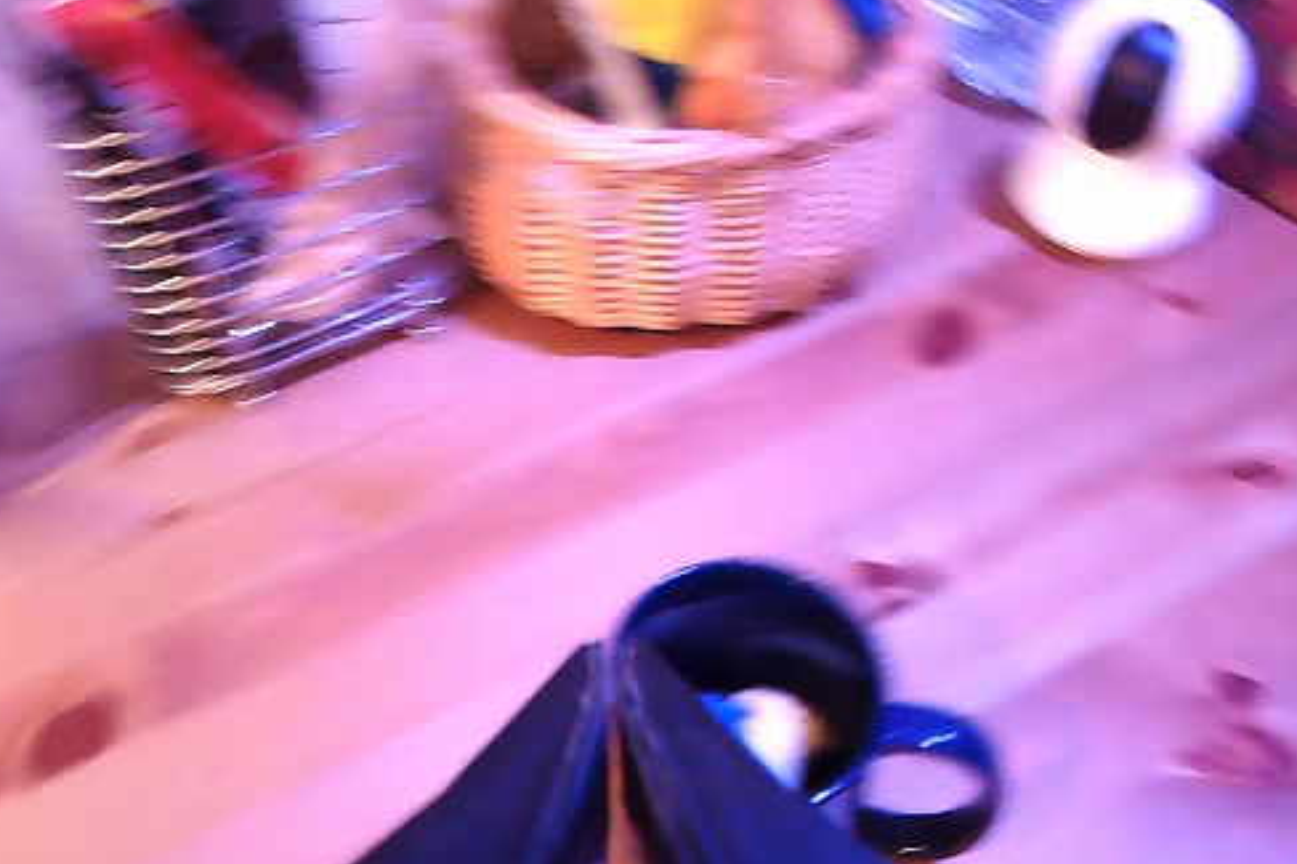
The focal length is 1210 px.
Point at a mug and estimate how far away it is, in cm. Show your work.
Pixel: (732, 623)
Edges: (676, 574), (983, 833)
Size in pixels = sqrt((983 - 676)**2 + (833 - 574)**2) = 402 px
True size ~ 12.2 cm
Distance from the camera = focal length * true size / size in pixels = 1210 * 12.2 / 402 = 36.7 cm
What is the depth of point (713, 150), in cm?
46.3
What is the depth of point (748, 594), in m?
0.37
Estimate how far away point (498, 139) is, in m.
0.49
